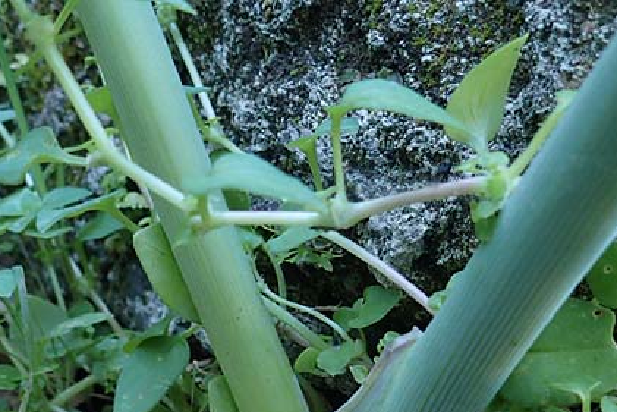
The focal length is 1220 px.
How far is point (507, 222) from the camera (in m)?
0.268
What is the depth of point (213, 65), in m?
0.418
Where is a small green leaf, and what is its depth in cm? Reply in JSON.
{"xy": [255, 181], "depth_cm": 24.7}
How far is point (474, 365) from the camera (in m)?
0.287
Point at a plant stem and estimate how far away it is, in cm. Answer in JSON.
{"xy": [409, 198], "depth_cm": 27.0}
